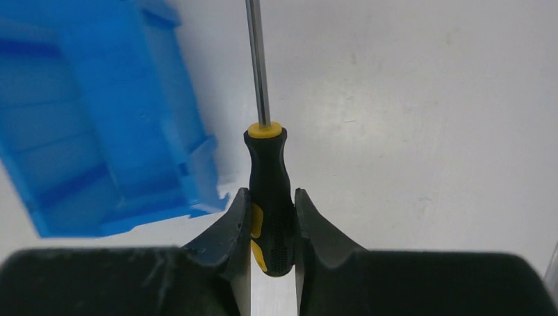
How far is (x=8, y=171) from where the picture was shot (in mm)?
254

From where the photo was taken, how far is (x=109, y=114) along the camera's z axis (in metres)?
0.345

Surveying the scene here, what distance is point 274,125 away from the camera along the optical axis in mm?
129

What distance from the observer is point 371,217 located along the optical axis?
374 millimetres

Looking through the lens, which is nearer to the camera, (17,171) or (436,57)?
(17,171)

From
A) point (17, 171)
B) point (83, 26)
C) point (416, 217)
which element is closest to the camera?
point (17, 171)

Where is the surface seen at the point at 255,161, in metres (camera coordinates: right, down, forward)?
(-0.010, 0.001, 0.127)

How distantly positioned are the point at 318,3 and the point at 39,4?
286mm

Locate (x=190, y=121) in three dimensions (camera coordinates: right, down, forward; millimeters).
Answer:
(-87, -36, 293)

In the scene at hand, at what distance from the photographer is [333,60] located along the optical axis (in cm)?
32.3

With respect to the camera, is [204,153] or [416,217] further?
[416,217]

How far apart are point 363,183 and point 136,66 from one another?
0.292 meters

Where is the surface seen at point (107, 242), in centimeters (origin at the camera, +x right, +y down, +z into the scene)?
(-22.2, 10.9, 38.3)

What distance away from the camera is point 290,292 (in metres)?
0.401

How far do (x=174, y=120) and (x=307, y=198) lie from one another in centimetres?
16.4

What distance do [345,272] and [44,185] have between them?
331mm

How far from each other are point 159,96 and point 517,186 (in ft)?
1.348

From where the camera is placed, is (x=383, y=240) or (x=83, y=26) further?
(x=383, y=240)

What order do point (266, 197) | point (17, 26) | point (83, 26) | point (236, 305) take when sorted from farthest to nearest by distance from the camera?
point (83, 26) > point (17, 26) > point (266, 197) > point (236, 305)

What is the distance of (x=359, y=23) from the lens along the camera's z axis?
1.026 ft

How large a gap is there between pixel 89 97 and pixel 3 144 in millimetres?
108

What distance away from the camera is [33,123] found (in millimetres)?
278

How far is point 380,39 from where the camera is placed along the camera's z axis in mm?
317
